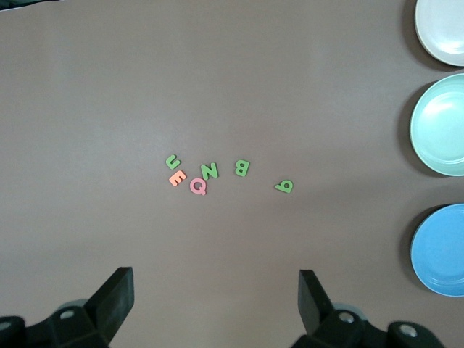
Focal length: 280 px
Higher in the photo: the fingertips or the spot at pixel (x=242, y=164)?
The spot at pixel (x=242, y=164) is higher in the photo.
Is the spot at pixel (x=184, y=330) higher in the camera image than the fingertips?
No.
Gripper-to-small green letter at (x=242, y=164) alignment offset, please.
Just 2.6cm to the right and 5.1cm up.
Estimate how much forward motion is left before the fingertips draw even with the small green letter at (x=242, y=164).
Still 42.1cm.
